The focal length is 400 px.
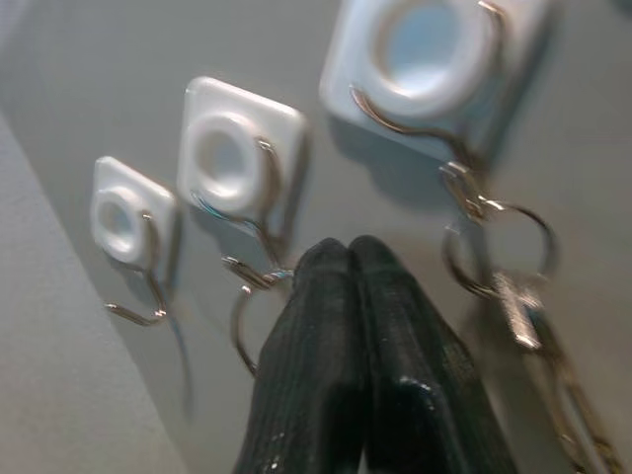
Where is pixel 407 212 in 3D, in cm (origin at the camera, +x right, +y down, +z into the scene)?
(2.2, -0.4, 9.7)

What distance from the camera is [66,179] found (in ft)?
0.55

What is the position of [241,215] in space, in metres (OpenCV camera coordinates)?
(-0.022, -0.005, 0.121)

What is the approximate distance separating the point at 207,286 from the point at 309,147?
0.212 ft

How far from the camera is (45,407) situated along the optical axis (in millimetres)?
249

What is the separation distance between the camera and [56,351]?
22.1cm

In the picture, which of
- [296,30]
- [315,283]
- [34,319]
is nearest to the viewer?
[315,283]

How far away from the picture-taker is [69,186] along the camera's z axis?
0.556ft

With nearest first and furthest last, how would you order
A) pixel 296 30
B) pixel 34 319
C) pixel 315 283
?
pixel 315 283 < pixel 296 30 < pixel 34 319

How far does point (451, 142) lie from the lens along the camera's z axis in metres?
0.09

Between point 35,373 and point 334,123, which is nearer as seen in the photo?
point 334,123

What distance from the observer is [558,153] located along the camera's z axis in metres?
0.08

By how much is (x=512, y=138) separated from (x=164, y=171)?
4.20 inches

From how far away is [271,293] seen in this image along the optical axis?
126 millimetres

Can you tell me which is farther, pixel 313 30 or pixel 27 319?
pixel 27 319

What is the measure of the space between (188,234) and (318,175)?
56 millimetres

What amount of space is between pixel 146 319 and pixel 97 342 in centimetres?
5.0

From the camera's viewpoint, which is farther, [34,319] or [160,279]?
[34,319]

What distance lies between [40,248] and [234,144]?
0.481 ft

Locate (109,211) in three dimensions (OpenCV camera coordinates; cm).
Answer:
(-7.7, -0.7, 15.1)

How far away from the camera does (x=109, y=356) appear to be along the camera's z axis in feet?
0.63

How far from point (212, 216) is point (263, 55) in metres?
0.05

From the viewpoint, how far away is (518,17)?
0.07 meters
